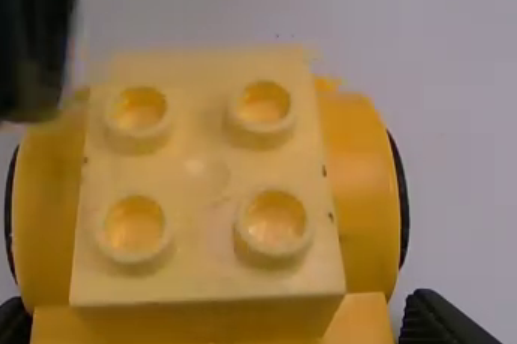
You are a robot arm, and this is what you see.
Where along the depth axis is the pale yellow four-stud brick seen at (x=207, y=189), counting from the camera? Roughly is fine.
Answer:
73 mm
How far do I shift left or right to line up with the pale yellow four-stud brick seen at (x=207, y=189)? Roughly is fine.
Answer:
2 mm left
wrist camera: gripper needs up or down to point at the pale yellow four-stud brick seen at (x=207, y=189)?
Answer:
Up
